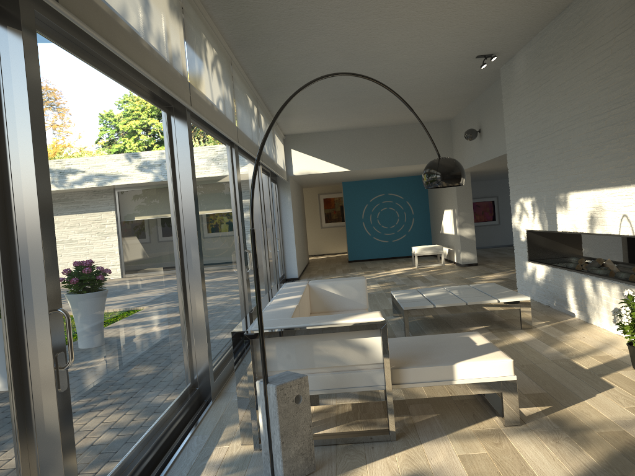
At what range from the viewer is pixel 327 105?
8.87 m

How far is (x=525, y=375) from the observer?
12.8ft

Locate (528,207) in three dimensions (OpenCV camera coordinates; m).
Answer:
(2.60, -0.29, 6.76)

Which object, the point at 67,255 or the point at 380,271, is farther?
the point at 380,271

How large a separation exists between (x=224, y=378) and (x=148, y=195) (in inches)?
68.0

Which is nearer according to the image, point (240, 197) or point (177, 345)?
point (177, 345)

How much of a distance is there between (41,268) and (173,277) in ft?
5.54

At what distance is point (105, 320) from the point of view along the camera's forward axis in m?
2.57

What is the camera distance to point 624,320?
12.2ft

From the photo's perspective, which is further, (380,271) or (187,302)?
(380,271)

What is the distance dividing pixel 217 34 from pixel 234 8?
1.50 ft

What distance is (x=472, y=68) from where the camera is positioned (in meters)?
7.28

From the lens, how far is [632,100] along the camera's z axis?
4264 millimetres

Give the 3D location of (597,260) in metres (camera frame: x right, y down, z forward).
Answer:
(2.88, 0.31, 5.65)

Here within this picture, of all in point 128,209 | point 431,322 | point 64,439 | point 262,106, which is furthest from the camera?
point 262,106

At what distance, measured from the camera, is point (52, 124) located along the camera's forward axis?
223 cm

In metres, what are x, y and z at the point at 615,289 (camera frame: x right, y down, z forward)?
(2.59, 0.51, 4.78)

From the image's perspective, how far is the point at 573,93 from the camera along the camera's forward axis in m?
5.27

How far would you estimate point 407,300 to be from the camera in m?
5.76

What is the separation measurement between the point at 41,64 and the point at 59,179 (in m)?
0.46

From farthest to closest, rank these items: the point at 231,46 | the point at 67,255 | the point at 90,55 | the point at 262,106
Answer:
the point at 262,106 → the point at 231,46 → the point at 90,55 → the point at 67,255

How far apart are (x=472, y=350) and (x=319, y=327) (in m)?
0.97

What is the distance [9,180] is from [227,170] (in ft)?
11.3
